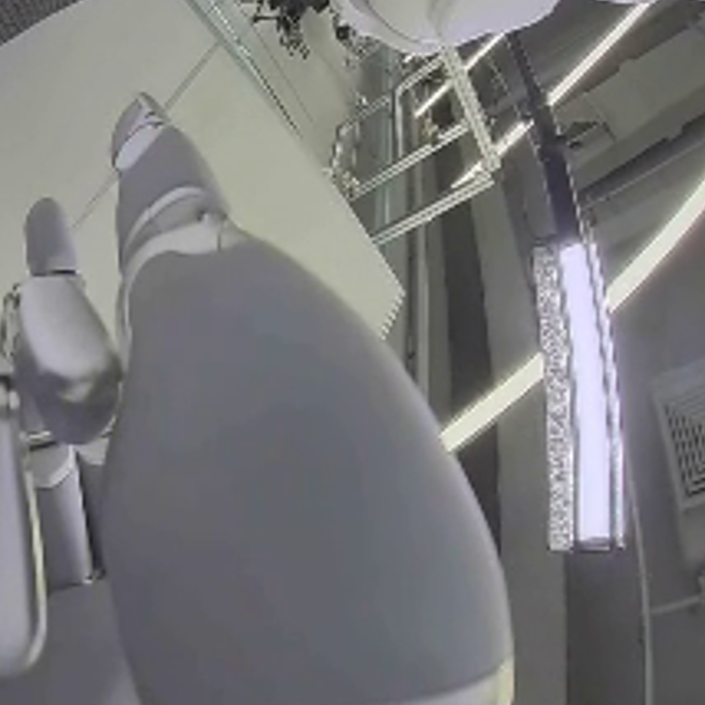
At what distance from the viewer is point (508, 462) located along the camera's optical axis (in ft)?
8.315

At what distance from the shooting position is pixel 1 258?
82.8cm

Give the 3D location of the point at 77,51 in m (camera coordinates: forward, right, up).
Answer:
(0.957, -0.719, 0.694)

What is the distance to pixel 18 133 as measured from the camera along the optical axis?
2.757 feet

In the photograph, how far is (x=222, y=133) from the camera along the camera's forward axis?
1.213 m

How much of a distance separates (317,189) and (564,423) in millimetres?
958

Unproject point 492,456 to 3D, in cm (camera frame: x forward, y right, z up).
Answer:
(261.0, 82.2, -46.8)

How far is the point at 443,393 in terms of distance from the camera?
272.4cm

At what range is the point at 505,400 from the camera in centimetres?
173.2

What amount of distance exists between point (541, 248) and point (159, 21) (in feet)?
3.978

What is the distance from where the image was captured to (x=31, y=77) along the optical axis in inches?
33.63

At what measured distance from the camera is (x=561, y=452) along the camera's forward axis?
0.675 metres

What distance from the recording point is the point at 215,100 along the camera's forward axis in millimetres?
1198

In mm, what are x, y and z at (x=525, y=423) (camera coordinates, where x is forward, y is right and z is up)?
(2528, 983, -314)
